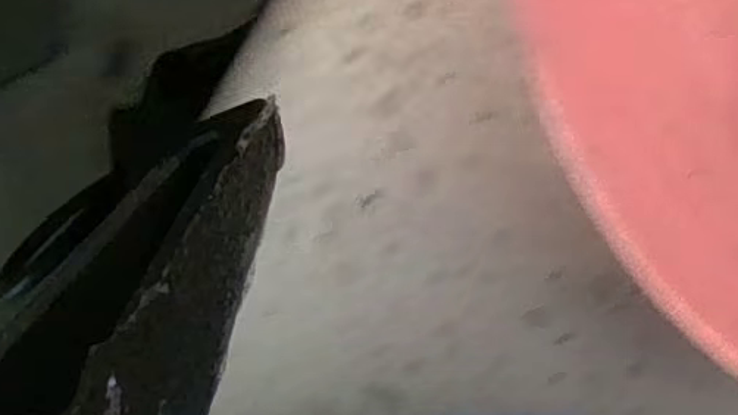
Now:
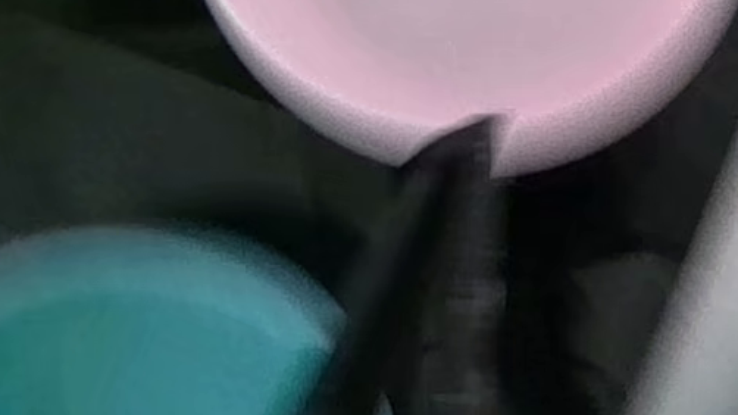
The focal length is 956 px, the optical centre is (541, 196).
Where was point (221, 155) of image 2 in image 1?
out of view
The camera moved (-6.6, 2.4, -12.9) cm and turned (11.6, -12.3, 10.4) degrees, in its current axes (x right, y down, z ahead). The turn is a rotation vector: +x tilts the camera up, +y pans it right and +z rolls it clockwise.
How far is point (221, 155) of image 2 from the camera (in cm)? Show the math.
Match in image 1: out of view, so can't triangulate
Depth by eye ~ 25.3 cm
